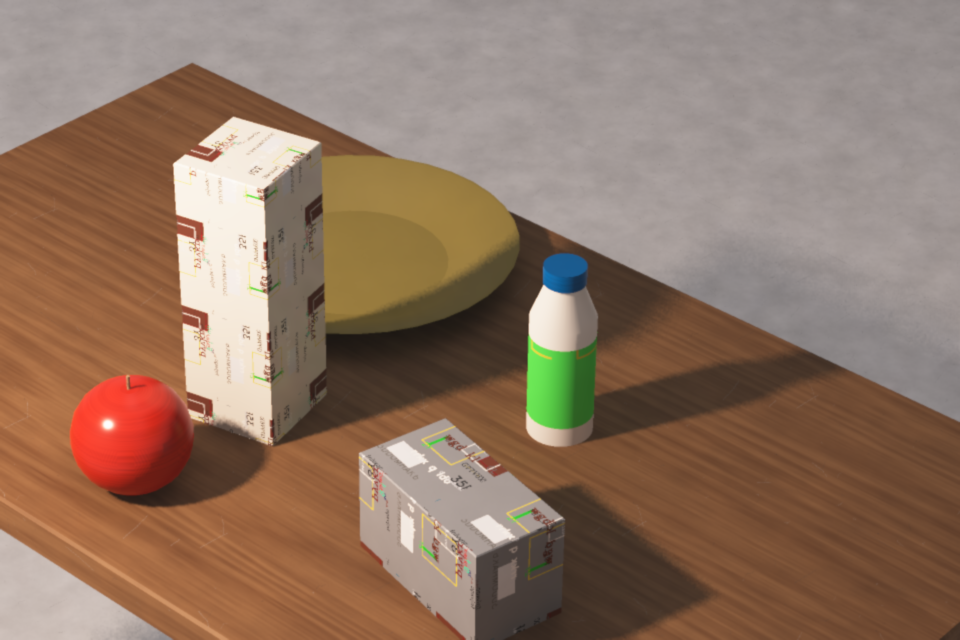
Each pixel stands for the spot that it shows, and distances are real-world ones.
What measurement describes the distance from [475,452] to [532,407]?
0.458 ft

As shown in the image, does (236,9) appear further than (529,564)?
Yes

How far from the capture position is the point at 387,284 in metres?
2.044

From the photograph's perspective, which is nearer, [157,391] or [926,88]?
[157,391]

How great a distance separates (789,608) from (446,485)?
0.236 metres

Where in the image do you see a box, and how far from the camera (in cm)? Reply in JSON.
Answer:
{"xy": [252, 279], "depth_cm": 180.7}

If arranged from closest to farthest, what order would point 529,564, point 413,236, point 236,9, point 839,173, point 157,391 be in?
point 529,564 → point 157,391 → point 413,236 → point 839,173 → point 236,9

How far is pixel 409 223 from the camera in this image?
6.947 ft

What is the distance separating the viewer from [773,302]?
3.565 meters

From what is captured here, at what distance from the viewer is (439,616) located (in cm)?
172.4

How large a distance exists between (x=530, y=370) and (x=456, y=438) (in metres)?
0.125

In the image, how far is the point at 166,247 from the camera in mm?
2091

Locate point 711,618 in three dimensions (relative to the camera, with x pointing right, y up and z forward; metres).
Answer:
(0.148, -0.191, 1.731)

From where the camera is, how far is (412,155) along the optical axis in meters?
3.871

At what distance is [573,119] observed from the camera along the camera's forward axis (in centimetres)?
396.4

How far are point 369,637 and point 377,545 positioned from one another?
76mm

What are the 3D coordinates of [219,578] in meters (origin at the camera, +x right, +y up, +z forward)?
(-0.169, -0.168, 1.758)

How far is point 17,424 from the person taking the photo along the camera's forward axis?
1.896 metres
